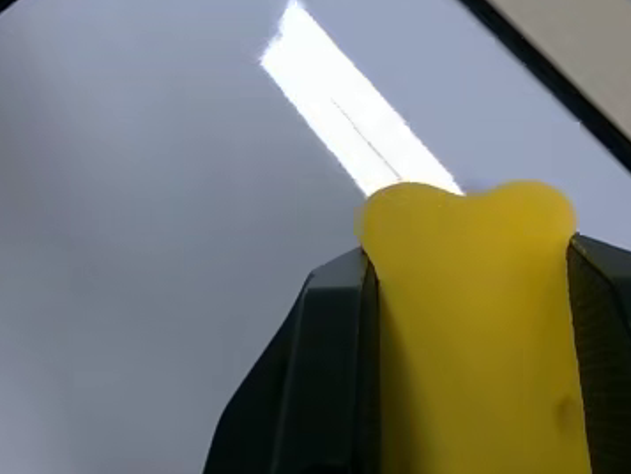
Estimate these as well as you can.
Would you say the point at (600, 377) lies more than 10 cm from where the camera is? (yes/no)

No.

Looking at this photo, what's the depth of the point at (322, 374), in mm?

Approximately 72 mm.

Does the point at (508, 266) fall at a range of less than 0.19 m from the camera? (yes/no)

Yes.

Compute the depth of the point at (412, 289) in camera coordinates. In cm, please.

Approximately 9.6 cm.

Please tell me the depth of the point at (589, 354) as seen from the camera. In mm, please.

Approximately 85 mm.

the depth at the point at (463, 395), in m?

Approximately 0.086 m.

